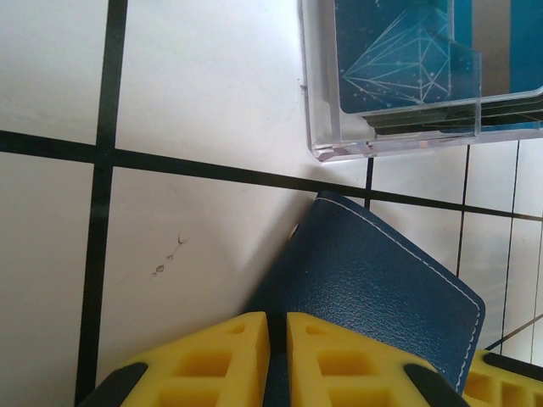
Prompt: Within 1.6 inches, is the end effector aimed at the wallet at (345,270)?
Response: yes

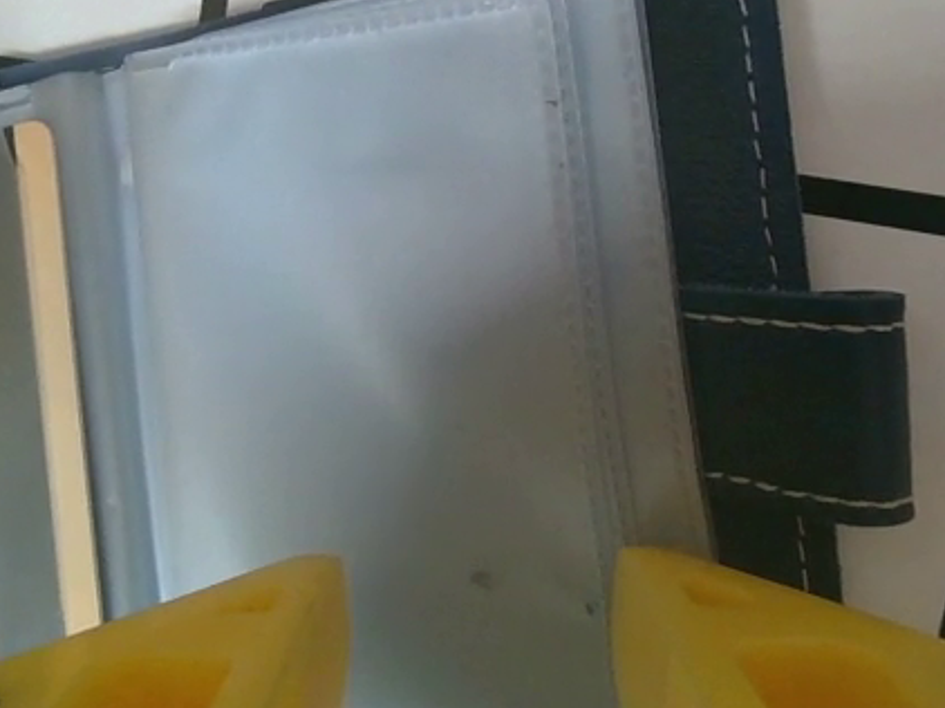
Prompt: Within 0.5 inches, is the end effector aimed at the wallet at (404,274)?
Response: no

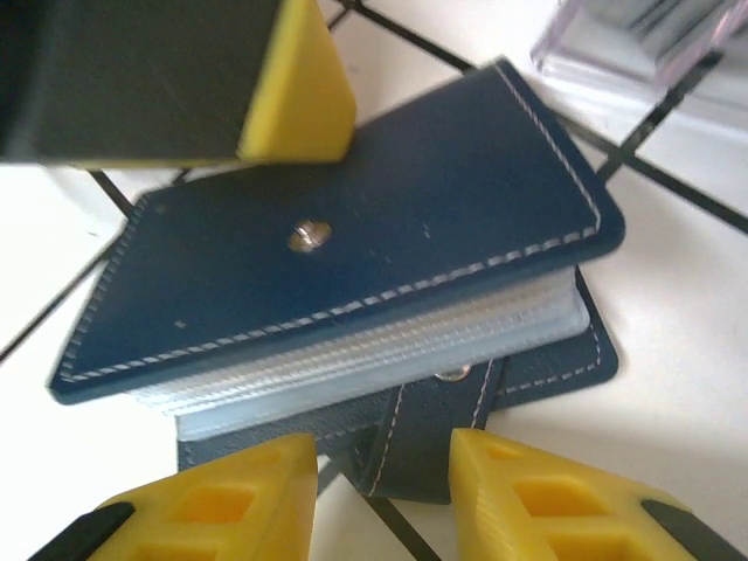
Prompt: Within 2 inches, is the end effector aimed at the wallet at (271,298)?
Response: yes

